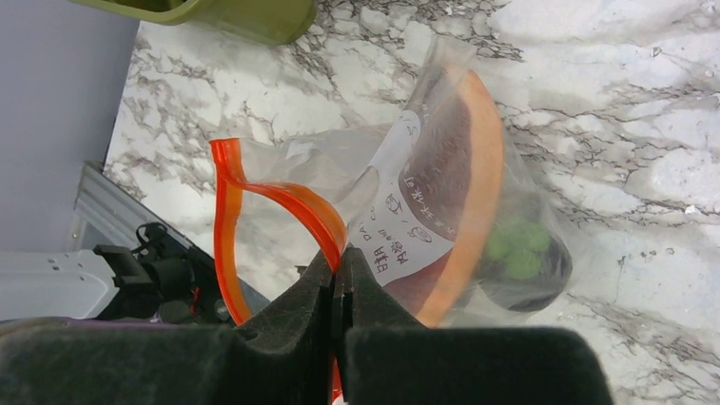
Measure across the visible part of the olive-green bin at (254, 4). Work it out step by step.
Physical size ~ 21.3 cm
Opposite edges: (97, 8), (314, 8)
Size in the image = 314 - 97 = 217 px
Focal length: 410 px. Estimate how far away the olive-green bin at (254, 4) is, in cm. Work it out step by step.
Distance from the camera = focal length * physical size / size in the image = 410 * 21.3 / 217 = 40.2 cm
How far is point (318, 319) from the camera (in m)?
0.084
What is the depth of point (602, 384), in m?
0.031
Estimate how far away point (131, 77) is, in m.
0.638
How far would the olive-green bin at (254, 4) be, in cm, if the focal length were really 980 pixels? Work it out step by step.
Distance from the camera = focal length * physical size / size in the image = 980 * 21.3 / 217 = 96.2 cm
